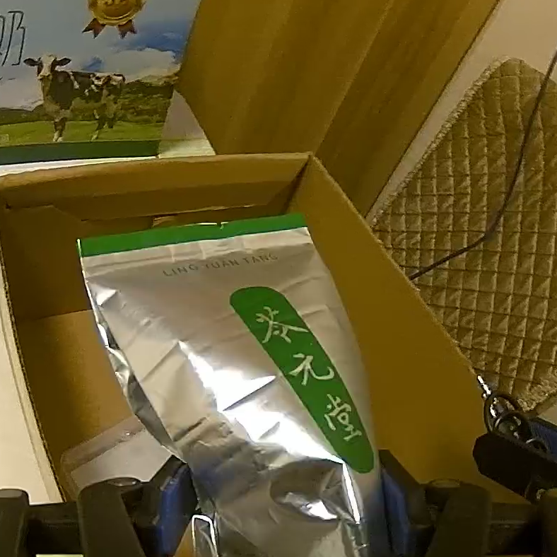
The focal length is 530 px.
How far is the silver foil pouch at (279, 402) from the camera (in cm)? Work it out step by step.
Real span ≈ 5.7 cm
Edges: (157, 439), (365, 378)
Apparent span = √((365 − 157)² + (439 − 378)²) = 217 px
Depth = focal length × real span / apparent span = 530 × 5.7 / 217 = 13.9 cm
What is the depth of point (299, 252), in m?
0.163
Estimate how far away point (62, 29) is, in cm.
33.8
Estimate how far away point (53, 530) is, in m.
0.088
